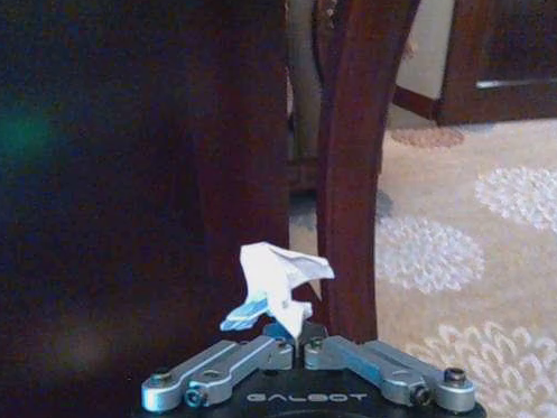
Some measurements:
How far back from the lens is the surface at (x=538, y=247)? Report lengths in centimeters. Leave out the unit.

113.5

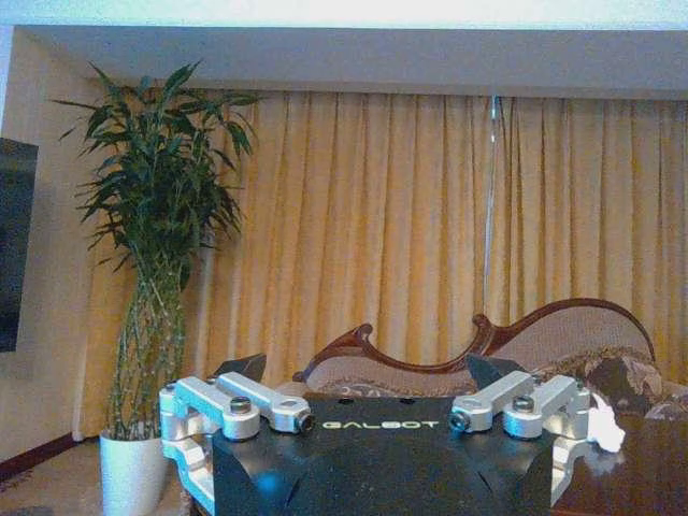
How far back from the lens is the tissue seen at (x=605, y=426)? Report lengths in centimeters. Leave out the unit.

69.0

